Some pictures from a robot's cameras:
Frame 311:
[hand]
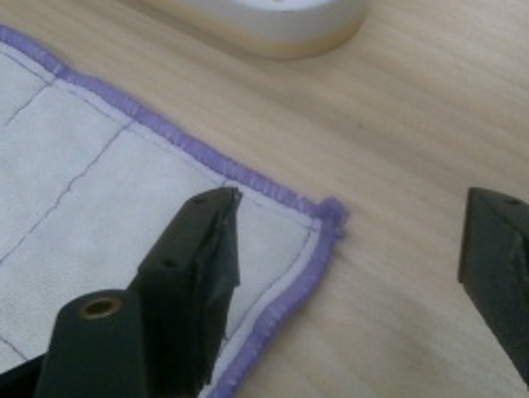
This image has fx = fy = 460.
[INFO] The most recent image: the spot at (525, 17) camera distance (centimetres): 18.1
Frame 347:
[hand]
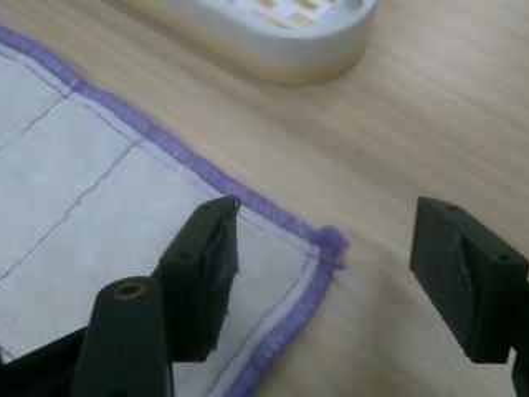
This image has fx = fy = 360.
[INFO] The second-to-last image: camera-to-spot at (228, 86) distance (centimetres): 18.2
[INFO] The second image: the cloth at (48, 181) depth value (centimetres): 14.3
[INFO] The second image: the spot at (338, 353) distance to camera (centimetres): 11.1
